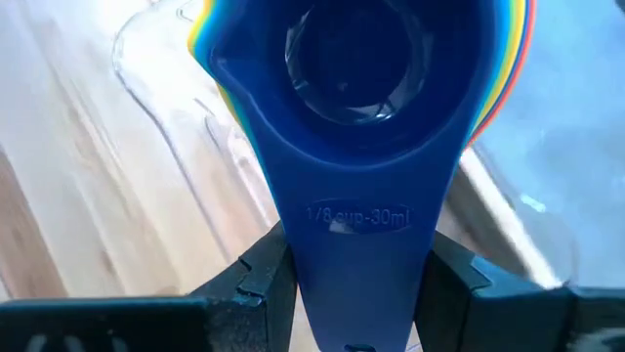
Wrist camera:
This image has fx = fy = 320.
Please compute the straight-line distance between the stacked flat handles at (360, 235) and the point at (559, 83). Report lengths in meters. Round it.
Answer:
0.31
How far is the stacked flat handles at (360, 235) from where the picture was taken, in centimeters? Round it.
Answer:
8
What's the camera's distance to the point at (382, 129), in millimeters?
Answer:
74
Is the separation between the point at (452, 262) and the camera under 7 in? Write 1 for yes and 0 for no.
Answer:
1
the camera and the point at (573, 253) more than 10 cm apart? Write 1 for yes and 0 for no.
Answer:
1
